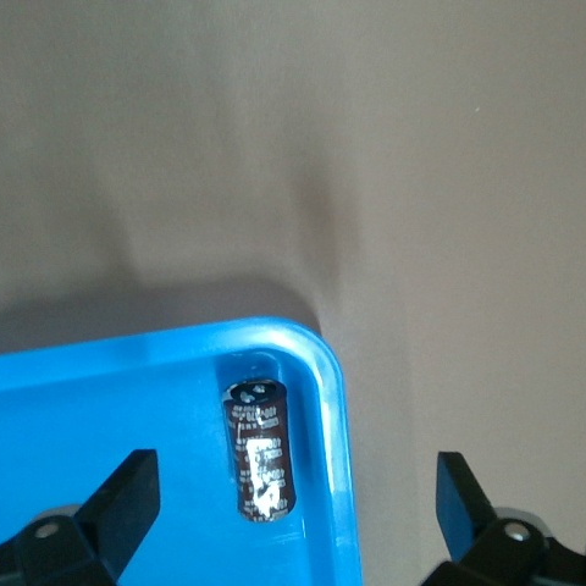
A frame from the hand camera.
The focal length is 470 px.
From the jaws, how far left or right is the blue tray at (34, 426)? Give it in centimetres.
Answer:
left by 12.3 cm
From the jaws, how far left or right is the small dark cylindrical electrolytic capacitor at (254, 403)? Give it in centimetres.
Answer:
left by 2.1 cm
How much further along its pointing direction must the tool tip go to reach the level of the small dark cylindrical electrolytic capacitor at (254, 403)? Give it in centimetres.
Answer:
4.1 cm
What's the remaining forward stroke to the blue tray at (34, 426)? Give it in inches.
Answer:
2.0 in
